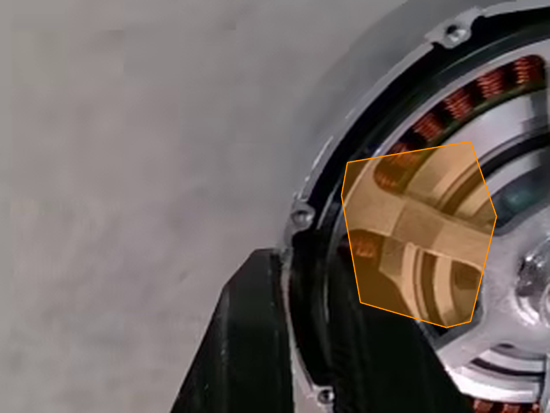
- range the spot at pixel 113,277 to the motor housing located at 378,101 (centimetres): 9.5
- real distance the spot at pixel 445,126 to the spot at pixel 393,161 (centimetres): 0.8
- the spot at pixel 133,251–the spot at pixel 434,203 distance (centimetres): 8.6
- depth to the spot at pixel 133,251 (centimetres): 16.5
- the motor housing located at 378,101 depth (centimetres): 9.1
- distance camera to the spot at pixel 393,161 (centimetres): 9.6
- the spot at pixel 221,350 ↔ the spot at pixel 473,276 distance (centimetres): 4.7
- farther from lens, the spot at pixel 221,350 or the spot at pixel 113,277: spot at pixel 113,277
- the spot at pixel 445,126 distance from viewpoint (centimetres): 9.6
